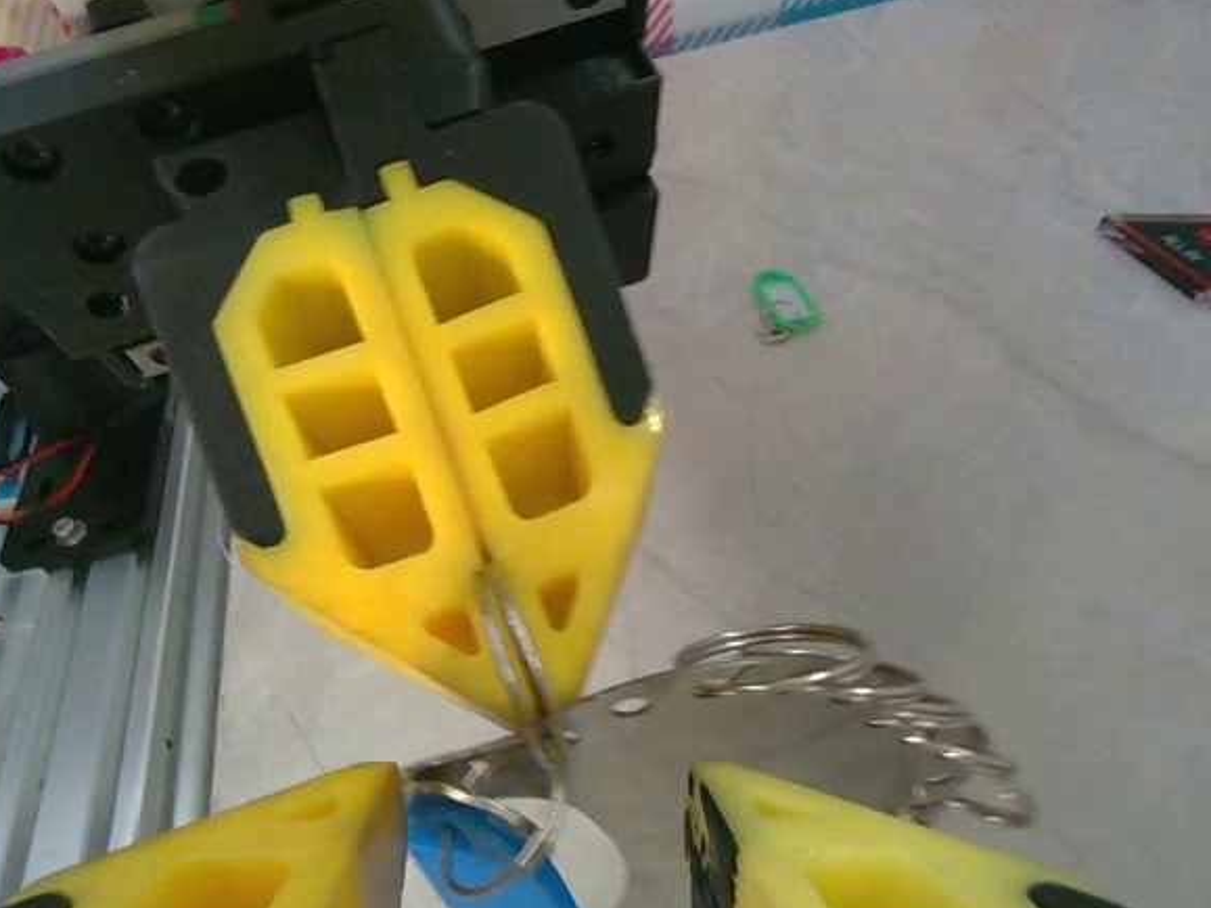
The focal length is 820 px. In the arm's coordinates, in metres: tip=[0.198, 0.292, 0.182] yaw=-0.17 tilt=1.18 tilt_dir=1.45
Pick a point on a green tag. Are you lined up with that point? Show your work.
Green tag: pixel (777, 306)
Where the gripper would land if lowered vertically: (559, 849)
Gap right in the picture ~ 0.096 m
Gap up in the picture ~ 0.297 m
Picture right, in the arm's axes = (cos(yaw), sin(yaw)) = (cos(-0.17), sin(-0.17)) = (0.986, -0.169)
Picture up, in the arm's axes = (-sin(yaw), cos(yaw)) = (0.169, 0.986)
Move = gap right * picture right + gap up * picture up = 0.096 * (0.986, -0.169) + 0.297 * (0.169, 0.986) = (0.145, 0.277) m
Target = tip + move = (0.198, 0.292) + (0.145, 0.277) = (0.343, 0.569) m
Distance to move = sqrt(0.145**2 + 0.277**2) = 0.313 m
Lined up (within 0.02 m)? 0.313 >= 0.02, so no
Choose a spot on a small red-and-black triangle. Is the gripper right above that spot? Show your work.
Small red-and-black triangle: pixel (1159, 239)
Where the gripper would land if lowered vertically: (559, 849)
Gap right in the picture ~ 0.271 m
Gap up in the picture ~ 0.302 m
Picture right, in the arm's axes = (cos(yaw), sin(yaw)) = (cos(-0.17), sin(-0.17)) = (0.986, -0.169)
Picture up, in the arm's axes = (-sin(yaw), cos(yaw)) = (0.169, 0.986)
Move = gap right * picture right + gap up * picture up = 0.271 * (0.986, -0.169) + 0.302 * (0.169, 0.986) = (0.318, 0.252) m
Target = tip + move = (0.198, 0.292) + (0.318, 0.252) = (0.516, 0.544) m
Distance to move = sqrt(0.318**2 + 0.252**2) = 0.406 m
Lined up (within 0.02 m)? 0.406 >= 0.02, so no
